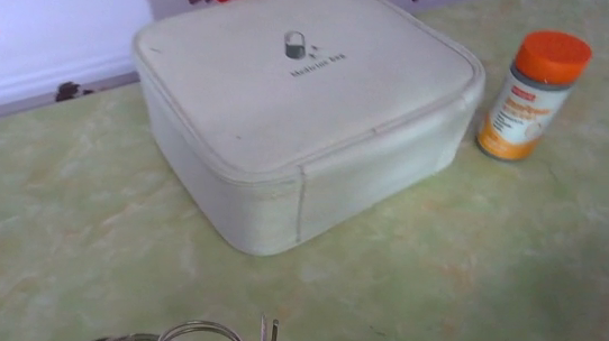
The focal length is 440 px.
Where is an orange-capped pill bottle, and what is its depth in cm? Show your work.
Pixel: (553, 57)
Opposite edges: (504, 82), (558, 108)
Size in pixels = √((558 − 504)² + (108 − 82)²) = 60 px
True size ≈ 4.8 cm
Distance from the camera = focal length × true size ÷ size in pixels = 440 × 4.8 ÷ 60 = 35.2 cm
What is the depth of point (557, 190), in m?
0.403
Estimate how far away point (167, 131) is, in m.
0.369
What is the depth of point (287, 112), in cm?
33.1
